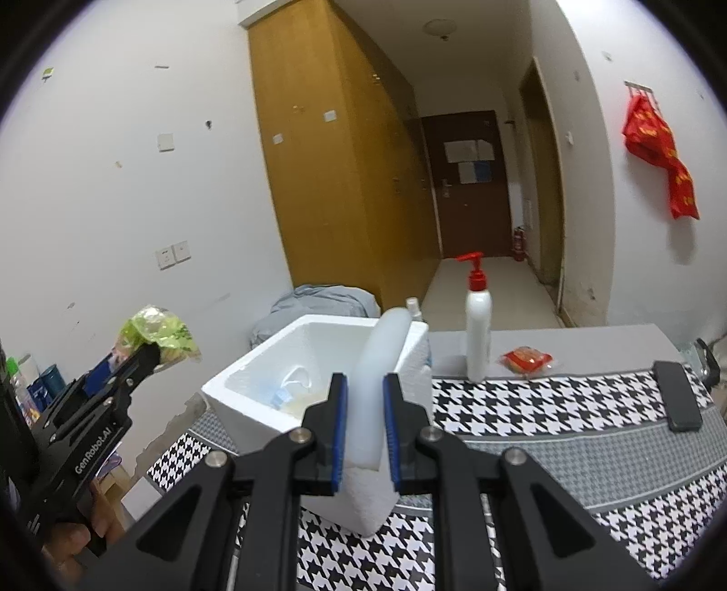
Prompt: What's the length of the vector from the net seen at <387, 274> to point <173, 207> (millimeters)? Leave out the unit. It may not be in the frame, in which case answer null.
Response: null

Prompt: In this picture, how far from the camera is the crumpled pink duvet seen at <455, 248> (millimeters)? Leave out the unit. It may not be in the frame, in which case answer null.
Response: null

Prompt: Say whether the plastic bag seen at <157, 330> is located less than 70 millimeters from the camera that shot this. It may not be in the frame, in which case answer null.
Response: no

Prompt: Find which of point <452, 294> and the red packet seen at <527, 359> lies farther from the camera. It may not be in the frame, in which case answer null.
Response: point <452, 294>

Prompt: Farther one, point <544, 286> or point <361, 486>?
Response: point <544, 286>

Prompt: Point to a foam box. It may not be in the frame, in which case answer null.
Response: <255, 405>

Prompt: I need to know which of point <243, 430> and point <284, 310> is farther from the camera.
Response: point <284, 310>

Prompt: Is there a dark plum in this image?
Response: no

